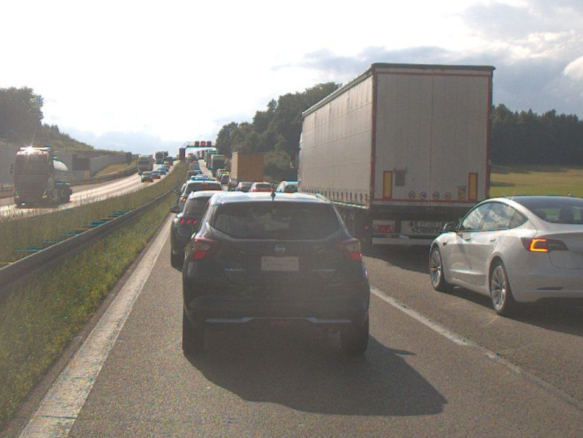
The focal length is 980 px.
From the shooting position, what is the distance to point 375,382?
8.10m

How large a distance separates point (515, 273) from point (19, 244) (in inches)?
232

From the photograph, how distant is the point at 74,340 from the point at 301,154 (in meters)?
26.5

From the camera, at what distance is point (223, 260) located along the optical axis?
878cm

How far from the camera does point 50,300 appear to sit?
400 inches

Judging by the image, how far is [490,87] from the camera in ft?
69.6

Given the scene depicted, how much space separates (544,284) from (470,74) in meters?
9.99

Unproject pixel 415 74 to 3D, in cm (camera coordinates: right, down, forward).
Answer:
(261, -291, 2104)

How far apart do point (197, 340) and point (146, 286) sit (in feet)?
20.8

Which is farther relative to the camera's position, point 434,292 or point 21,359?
point 434,292

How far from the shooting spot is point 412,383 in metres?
7.95

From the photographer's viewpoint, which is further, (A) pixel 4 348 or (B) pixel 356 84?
(B) pixel 356 84

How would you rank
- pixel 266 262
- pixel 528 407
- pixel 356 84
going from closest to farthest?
pixel 528 407 < pixel 266 262 < pixel 356 84

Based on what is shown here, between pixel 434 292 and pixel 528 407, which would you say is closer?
pixel 528 407

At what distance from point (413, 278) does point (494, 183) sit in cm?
501

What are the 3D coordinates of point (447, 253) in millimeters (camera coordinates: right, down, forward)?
(2326, 491, 14986)

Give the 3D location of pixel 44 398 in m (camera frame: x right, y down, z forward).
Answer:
(-1.81, 1.25, 7.12)

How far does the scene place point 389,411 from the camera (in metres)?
6.88

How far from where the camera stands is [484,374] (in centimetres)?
835

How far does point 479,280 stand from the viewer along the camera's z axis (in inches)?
536

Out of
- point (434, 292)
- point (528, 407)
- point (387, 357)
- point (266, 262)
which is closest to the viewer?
point (528, 407)

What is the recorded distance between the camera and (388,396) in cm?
744

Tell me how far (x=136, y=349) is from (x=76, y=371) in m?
1.09
